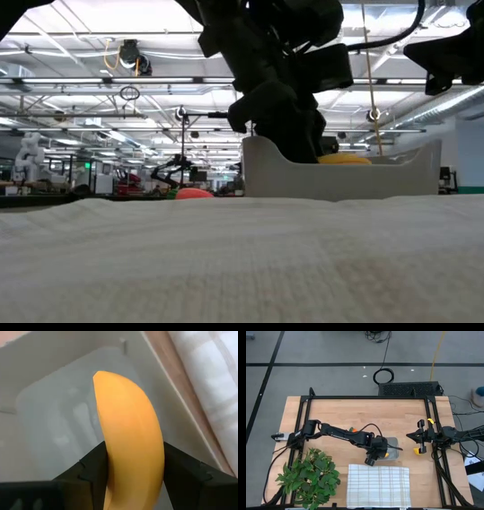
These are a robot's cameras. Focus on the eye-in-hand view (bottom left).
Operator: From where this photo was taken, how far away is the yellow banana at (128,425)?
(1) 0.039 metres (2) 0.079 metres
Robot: (2)
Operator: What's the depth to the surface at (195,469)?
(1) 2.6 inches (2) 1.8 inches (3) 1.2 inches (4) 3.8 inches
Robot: (1)
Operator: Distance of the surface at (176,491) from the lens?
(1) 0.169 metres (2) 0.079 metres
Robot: (2)
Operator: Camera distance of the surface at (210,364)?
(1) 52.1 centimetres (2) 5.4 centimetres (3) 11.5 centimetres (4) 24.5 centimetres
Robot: (3)
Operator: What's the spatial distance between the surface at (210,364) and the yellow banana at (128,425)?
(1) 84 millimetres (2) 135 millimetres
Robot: (1)
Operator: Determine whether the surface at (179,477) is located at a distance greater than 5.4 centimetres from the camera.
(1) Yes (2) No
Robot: (1)
